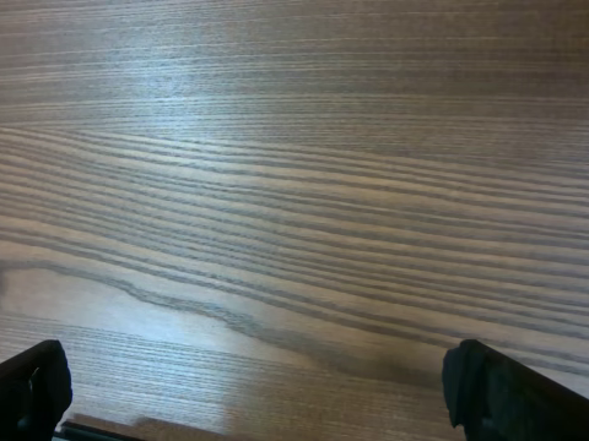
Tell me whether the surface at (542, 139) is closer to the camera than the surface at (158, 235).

Yes.

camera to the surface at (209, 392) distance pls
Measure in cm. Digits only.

28.9

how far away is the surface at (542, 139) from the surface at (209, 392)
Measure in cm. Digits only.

27.7

